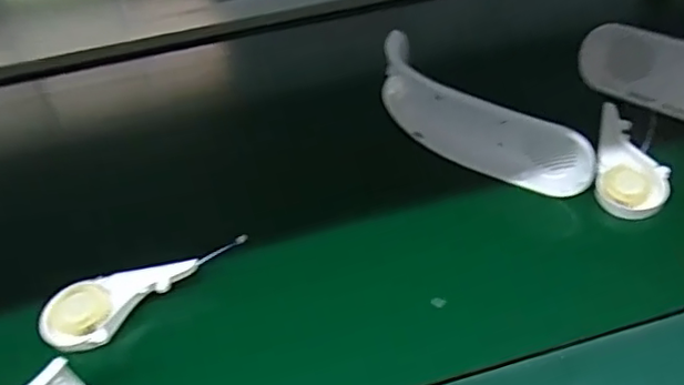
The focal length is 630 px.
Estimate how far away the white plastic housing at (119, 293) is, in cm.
39.0
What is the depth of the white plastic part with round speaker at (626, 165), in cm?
44.9
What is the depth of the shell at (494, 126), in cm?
47.4
